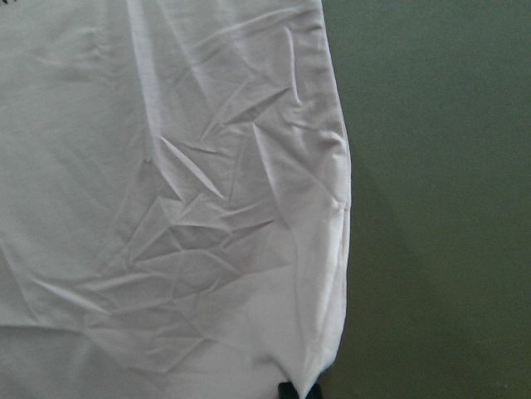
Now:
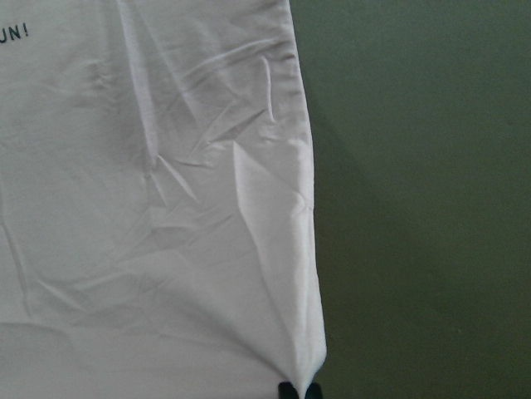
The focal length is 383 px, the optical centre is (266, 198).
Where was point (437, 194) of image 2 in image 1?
[484, 185]
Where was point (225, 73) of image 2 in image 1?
[241, 45]
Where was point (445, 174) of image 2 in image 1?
[493, 163]
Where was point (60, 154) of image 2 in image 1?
[48, 134]
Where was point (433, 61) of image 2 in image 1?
[479, 35]
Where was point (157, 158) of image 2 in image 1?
[160, 140]
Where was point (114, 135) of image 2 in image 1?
[110, 113]
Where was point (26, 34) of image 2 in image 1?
[15, 0]
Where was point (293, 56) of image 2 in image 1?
[320, 28]
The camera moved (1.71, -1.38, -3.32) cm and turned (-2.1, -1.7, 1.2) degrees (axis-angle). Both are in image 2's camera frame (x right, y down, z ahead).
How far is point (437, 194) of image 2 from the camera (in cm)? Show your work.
Same point in image 1: (484, 185)
Lens distortion: small
With the camera's turn undone = (484, 185) rotated by (2.1, 1.7, -1.2) degrees = (499, 166)
Shift in x = 499 - 437 = 62 px
Pixels from centre = 499 - 266 = 233 px
Depth = (focal length * move right - pixels from centre * move ahead) / shift = (383 * 1.71 - 233 * (-3.32)) / 62 = (654.93 - (-773.56)) / 62 = 1428.49 / 62 = 23.0 cm
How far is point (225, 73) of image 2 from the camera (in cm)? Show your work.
Same point in image 1: (241, 45)
Lens distortion: small
With the camera's turn undone = (241, 45) rotated by (2.1, 1.7, -1.2) degrees = (249, 29)
Shift in y = 29 - 73 = -44 px
Pixels from centre = 29 - 198 = -169 px
Depth = (focal length * move down - pixels from centre * move ahead) / shift = (383 * (-1.38) - (-169) * (-3.32)) / (-44) = (-528.54 - 561.08) / (-44) = -1089.62 / (-44) = 24.8 cm
